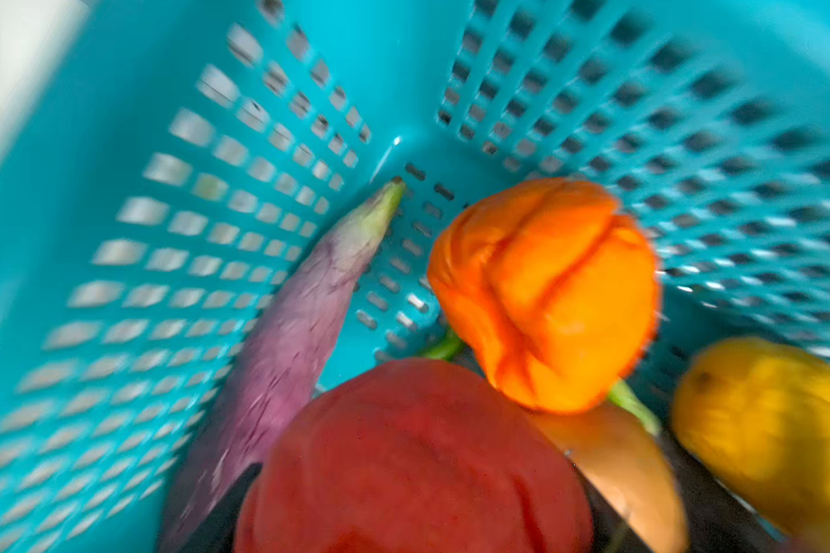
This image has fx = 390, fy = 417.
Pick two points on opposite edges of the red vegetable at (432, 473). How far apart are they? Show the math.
Actual size ≈ 5.6 cm
Opposite edges: (261, 473), (575, 473)
Size in the image = 575 − 261 = 314 px
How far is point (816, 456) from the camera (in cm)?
12.0
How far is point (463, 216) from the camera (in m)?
0.127
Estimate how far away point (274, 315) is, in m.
0.149
